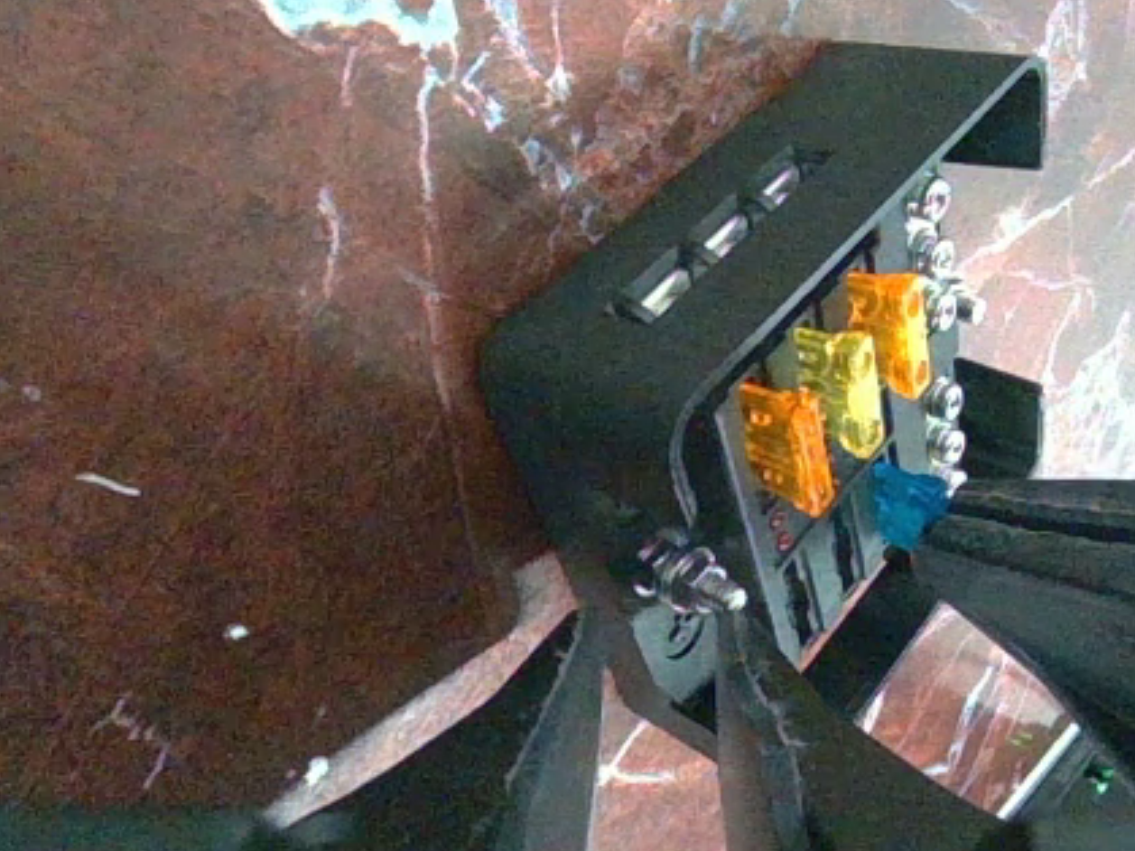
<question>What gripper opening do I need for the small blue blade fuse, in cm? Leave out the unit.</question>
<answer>1.1</answer>
